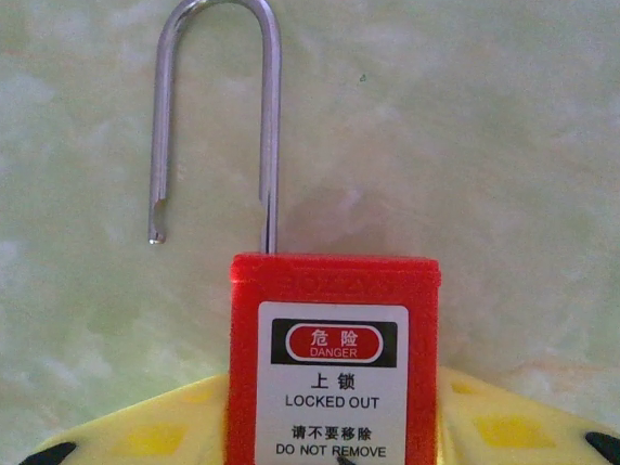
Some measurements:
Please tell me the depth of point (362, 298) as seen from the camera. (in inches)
2.9 in
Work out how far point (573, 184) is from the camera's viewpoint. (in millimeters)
95 mm
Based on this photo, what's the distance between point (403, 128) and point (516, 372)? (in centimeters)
6.2 cm
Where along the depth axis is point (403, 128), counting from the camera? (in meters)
0.096 m
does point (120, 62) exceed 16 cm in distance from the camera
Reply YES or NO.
NO
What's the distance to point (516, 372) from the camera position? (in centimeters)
9.6 cm
